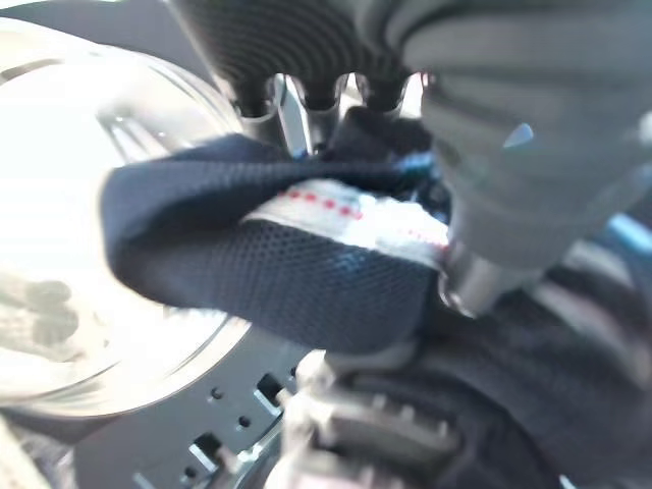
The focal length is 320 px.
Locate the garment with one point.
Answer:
(275,265)

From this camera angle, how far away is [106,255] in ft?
0.202

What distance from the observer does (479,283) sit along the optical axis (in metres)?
0.070

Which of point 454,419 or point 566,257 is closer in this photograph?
point 566,257

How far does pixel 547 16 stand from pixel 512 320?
7.1cm

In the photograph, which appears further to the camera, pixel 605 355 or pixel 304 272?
pixel 605 355

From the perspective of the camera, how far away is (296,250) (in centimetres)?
6.2

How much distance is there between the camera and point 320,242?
0.063m

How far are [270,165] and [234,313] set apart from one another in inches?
1.19

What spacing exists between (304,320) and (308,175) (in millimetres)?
30

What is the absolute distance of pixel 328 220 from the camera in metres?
0.063

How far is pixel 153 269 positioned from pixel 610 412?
0.134 metres

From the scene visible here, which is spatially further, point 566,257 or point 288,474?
point 288,474

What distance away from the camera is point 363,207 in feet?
0.216

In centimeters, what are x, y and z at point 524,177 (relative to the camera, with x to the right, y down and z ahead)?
(2.7, -1.2, 4.6)

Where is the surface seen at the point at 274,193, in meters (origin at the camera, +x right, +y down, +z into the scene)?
(-0.012, -0.014, 0.065)

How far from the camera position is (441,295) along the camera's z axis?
0.076 m

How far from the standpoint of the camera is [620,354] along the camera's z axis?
3.88 inches
